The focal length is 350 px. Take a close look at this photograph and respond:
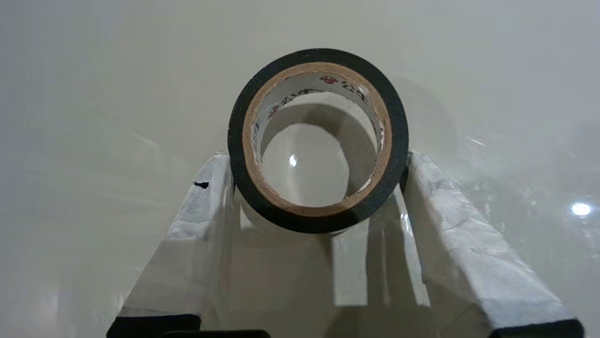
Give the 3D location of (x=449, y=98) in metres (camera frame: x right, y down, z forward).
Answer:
(0.073, -0.035, 0.176)

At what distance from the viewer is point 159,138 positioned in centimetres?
19.1

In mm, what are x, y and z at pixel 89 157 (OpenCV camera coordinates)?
(-120, -6, 194)

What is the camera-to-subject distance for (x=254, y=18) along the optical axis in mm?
201

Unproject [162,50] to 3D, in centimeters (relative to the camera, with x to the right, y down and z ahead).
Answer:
(-8.1, -7.0, 20.4)

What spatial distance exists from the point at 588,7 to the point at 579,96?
0.047 metres

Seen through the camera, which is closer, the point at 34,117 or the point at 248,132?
the point at 248,132

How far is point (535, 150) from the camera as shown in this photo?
0.164 m

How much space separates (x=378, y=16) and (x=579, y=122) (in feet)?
0.356

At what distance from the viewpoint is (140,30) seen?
209 millimetres

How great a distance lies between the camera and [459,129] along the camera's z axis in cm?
17.2

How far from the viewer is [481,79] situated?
177 mm

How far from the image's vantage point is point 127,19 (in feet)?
0.697

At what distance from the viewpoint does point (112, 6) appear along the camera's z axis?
21.6 centimetres

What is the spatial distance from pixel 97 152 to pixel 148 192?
43 mm

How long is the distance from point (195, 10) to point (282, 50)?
6.1 cm

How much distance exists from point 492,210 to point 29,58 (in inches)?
10.94

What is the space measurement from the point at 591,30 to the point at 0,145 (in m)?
0.327

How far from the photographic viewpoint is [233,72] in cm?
19.5
